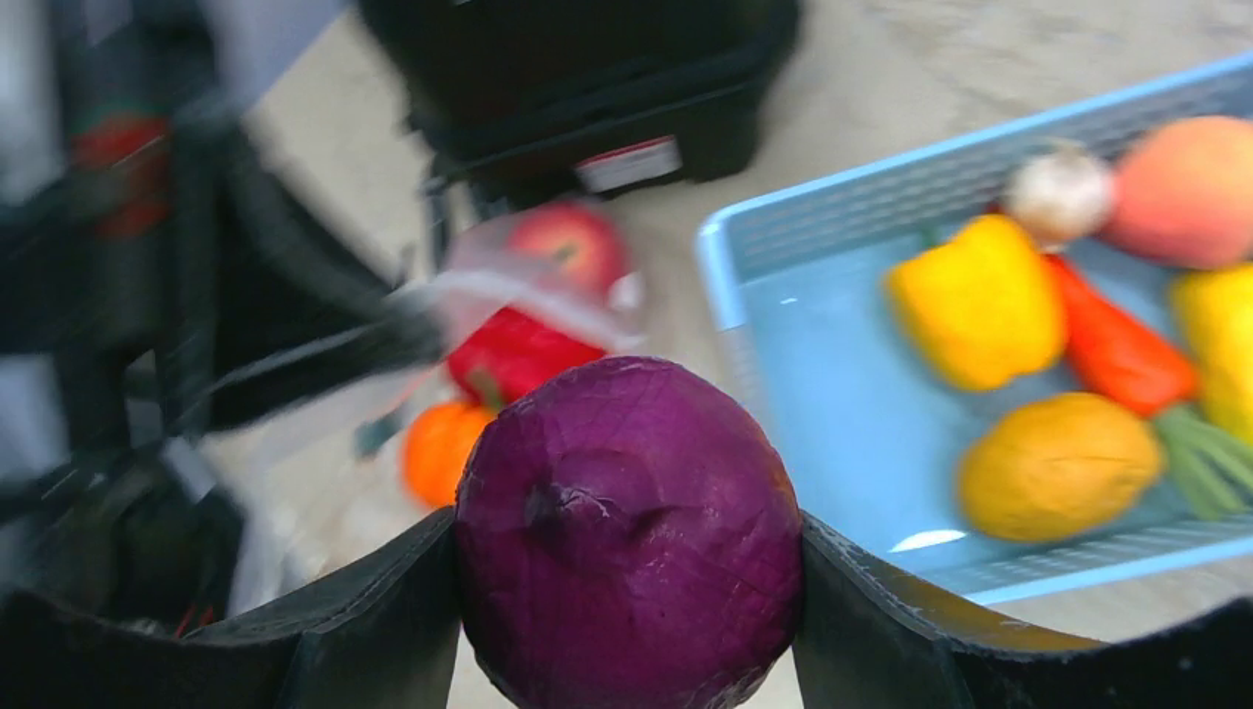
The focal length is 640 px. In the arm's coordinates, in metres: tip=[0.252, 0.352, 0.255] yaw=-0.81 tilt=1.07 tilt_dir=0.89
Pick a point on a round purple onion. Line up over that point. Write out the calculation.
Round purple onion: at (627, 539)
Where the gripper would land: (627, 520)
Gap right in the picture: about 0.011 m
Gap up in the picture: about -0.007 m
Picture right, in the arm's axes = (cos(yaw), sin(yaw)) = (cos(-0.81), sin(-0.81)) = (0.689, -0.724)
Picture up, in the arm's axes = (-sin(yaw), cos(yaw)) = (0.724, 0.689)
Move = gap right * picture right + gap up * picture up = 0.011 * (0.689, -0.724) + (-0.007) * (0.724, 0.689) = (0.003, -0.013) m
New position = tip + move = (0.252, 0.352) + (0.003, -0.013) = (0.255, 0.339) m
Distance to move = sqrt(0.003^2 + (-0.013)^2) = 0.013 m
Already lined up (within 0.02 m)? 0.013 < 0.02, so yes
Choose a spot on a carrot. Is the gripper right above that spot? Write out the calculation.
Carrot: at (1116, 347)
Where the gripper would land: (627, 520)
Gap right in the picture: about 0.201 m
Gap up in the picture: about 0.091 m
Picture right, in the arm's axes = (cos(yaw), sin(yaw)) = (cos(-0.81), sin(-0.81)) = (0.689, -0.724)
Picture up, in the arm's axes = (-sin(yaw), cos(yaw)) = (0.724, 0.689)
Move = gap right * picture right + gap up * picture up = 0.201 * (0.689, -0.724) + 0.091 * (0.724, 0.689) = (0.204, -0.083) m
New position = tip + move = (0.252, 0.352) + (0.204, -0.083) = (0.456, 0.269) m
Distance to move = sqrt(0.204^2 + (-0.083)^2) = 0.220 m
Lined up (within 0.02 m)? 0.220 >= 0.02, so no
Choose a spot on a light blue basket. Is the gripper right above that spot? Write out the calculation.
Light blue basket: at (711, 251)
Where the gripper would land: (627, 520)
Gap right in the picture: about 0.009 m
Gap up in the picture: about 0.145 m
Picture right, in the arm's axes = (cos(yaw), sin(yaw)) = (cos(-0.81), sin(-0.81)) = (0.689, -0.724)
Picture up, in the arm's axes = (-sin(yaw), cos(yaw)) = (0.724, 0.689)
Move = gap right * picture right + gap up * picture up = 0.009 * (0.689, -0.724) + 0.145 * (0.724, 0.689) = (0.111, 0.093) m
New position = tip + move = (0.252, 0.352) + (0.111, 0.093) = (0.363, 0.445) m
Distance to move = sqrt(0.111^2 + 0.093^2) = 0.145 m
Lined up (within 0.02 m)? 0.145 >= 0.02, so no
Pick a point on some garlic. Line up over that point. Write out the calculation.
Garlic: at (1057, 194)
Where the gripper would land: (627, 520)
Gap right in the picture: about 0.176 m
Gap up in the picture: about 0.159 m
Picture right, in the arm's axes = (cos(yaw), sin(yaw)) = (cos(-0.81), sin(-0.81)) = (0.689, -0.724)
Picture up, in the arm's axes = (-sin(yaw), cos(yaw)) = (0.724, 0.689)
Move = gap right * picture right + gap up * picture up = 0.176 * (0.689, -0.724) + 0.159 * (0.724, 0.689) = (0.236, -0.018) m
New position = tip + move = (0.252, 0.352) + (0.236, -0.018) = (0.488, 0.334) m
Distance to move = sqrt(0.236^2 + (-0.018)^2) = 0.237 m
Already lined up (within 0.02 m)? 0.237 >= 0.02, so no
